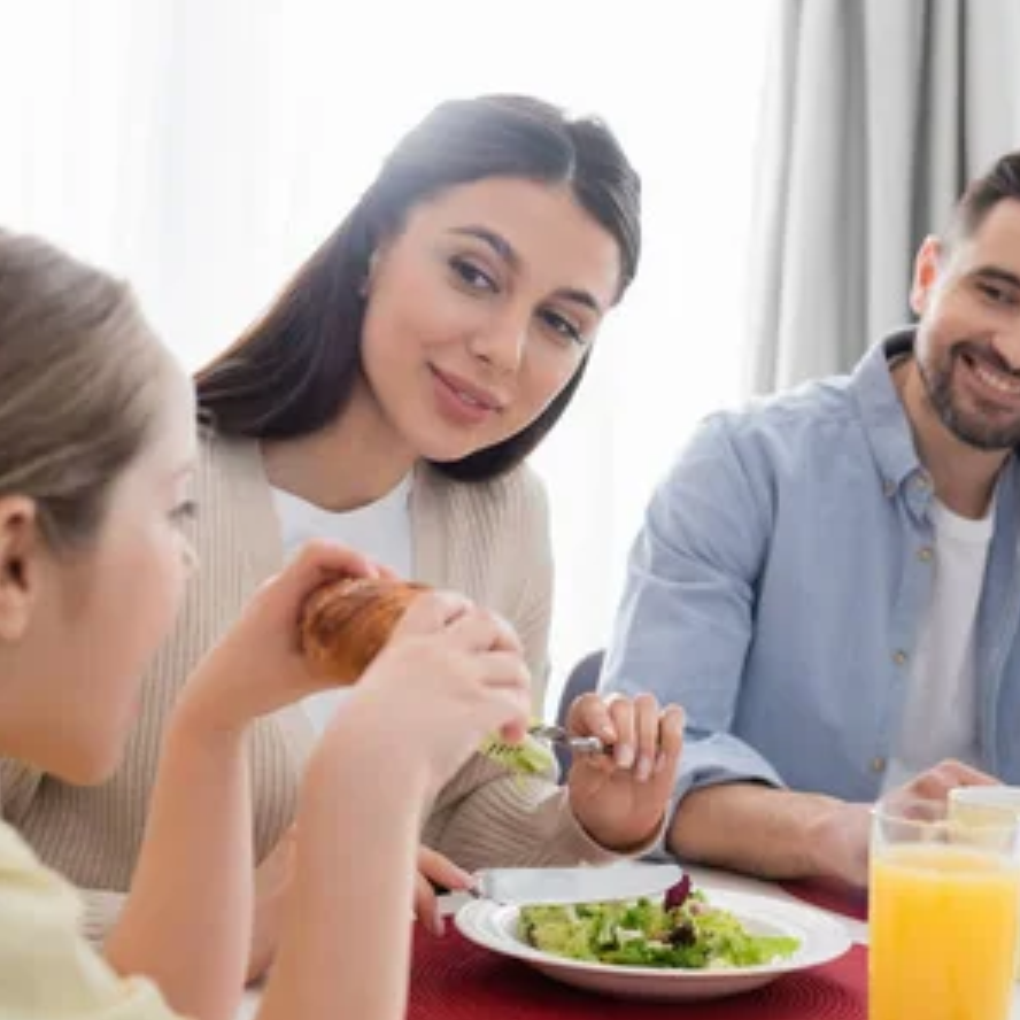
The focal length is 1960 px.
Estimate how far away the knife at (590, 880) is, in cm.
136.4
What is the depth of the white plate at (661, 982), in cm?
118.1
